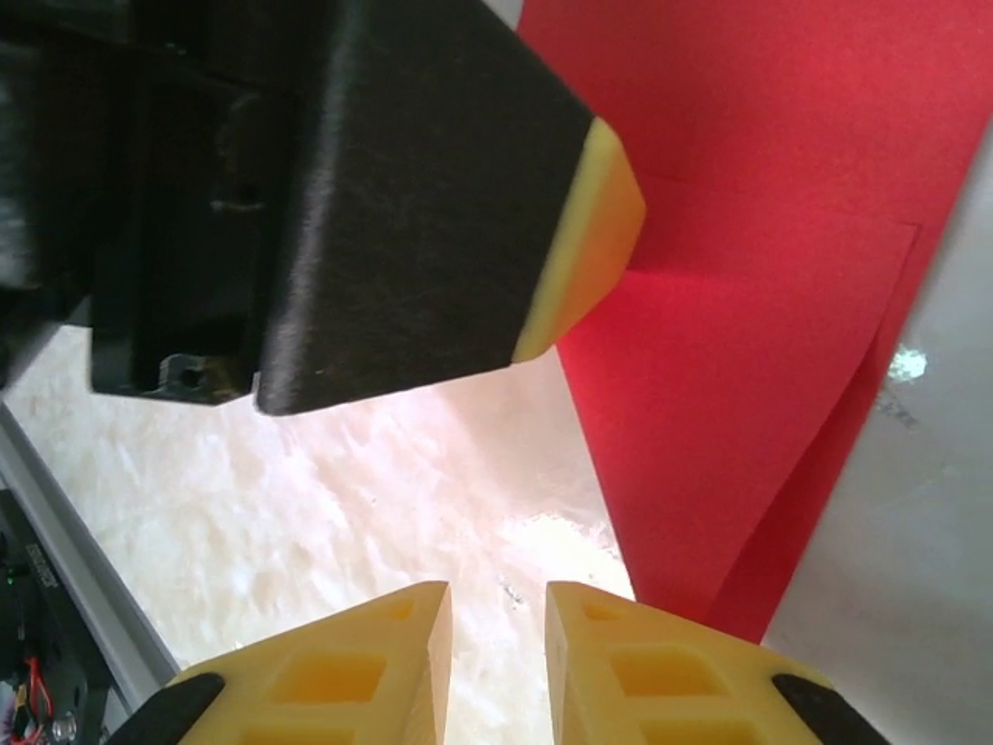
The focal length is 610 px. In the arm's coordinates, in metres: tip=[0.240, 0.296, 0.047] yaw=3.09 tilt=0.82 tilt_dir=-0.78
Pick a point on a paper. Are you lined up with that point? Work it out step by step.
Paper: at (745, 311)
Where the gripper would land if lowered vertically: (615, 562)
Offset right in the image ≈ 0.027 m
Offset up in the image ≈ 0.047 m
Image right, in the arm's axes = (cos(yaw), sin(yaw)) = (cos(3.09), sin(3.09)) = (-0.999, 0.052)
Image up, in the arm's axes = (-sin(yaw), cos(yaw)) = (-0.052, -0.999)
Move = offset right · image right + offset up · image up = 0.027 · (-0.999, 0.052) + 0.047 · (-0.052, -0.999) = (-0.029, -0.046) m
Goal = tip + move = (0.240, 0.296) + (-0.029, -0.046) = (0.211, 0.250) m
Length of the move = √((-0.029)² + (-0.046)²) = 0.054 m
Lined up (within 0.02 m)? 0.054 ≥ 0.02, so no
